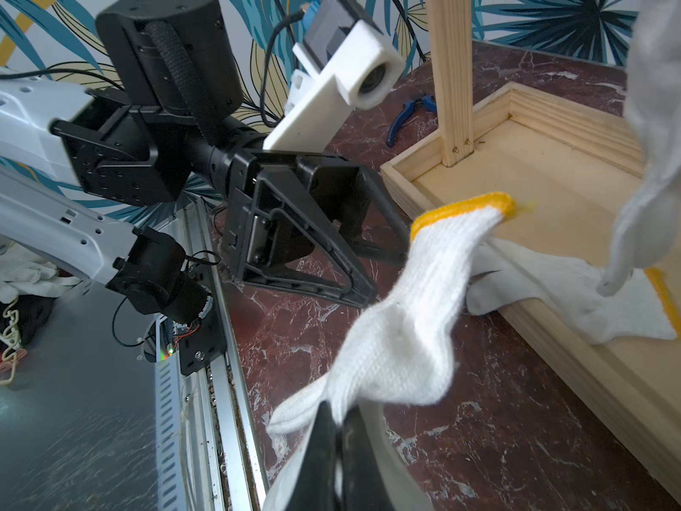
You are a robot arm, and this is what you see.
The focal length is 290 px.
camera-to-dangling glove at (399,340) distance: 101 millimetres
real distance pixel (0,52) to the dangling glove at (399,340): 702 millimetres
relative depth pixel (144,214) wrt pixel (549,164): 268 millimetres
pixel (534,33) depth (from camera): 564 millimetres
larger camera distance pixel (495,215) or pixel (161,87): pixel (161,87)
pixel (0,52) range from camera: 424 millimetres
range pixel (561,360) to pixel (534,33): 614 millimetres
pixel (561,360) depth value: 249 millimetres
